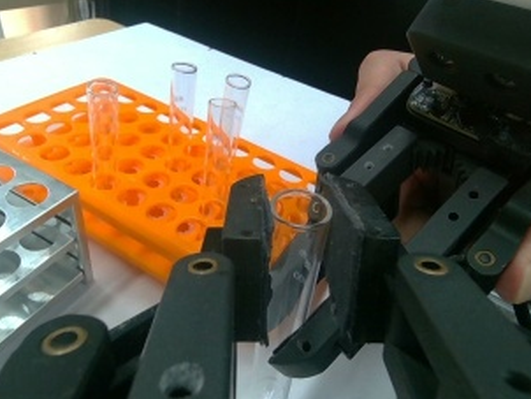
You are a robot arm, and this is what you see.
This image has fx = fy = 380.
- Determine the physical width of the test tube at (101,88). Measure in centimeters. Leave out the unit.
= 1.5
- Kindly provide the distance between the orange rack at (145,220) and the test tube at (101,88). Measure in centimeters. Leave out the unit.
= 7.5
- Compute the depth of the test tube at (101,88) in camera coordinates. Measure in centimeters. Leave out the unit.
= 19.5
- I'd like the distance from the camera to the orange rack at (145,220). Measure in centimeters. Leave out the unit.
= 21.9
